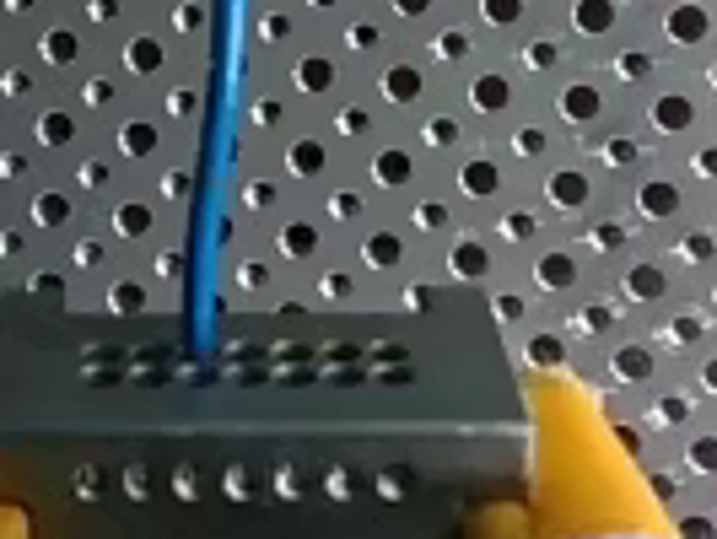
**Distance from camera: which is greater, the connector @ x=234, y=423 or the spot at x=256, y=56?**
the spot at x=256, y=56

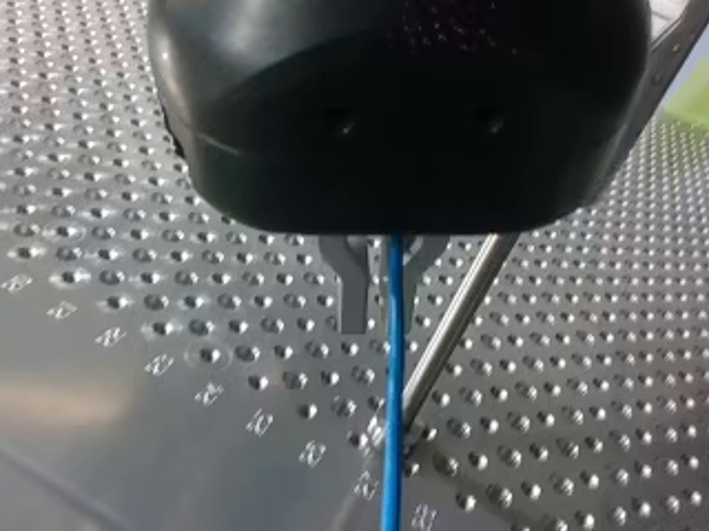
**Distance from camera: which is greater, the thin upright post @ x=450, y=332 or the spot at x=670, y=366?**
the spot at x=670, y=366

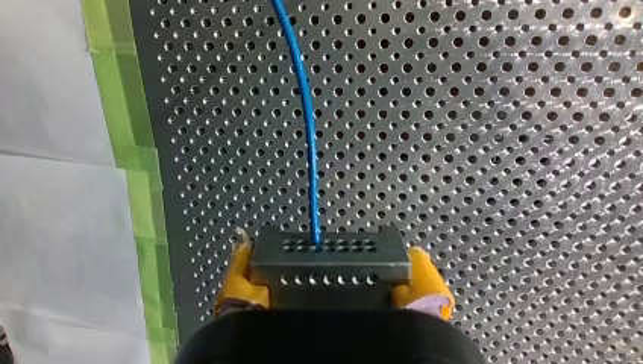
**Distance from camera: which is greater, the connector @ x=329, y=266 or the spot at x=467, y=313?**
the spot at x=467, y=313

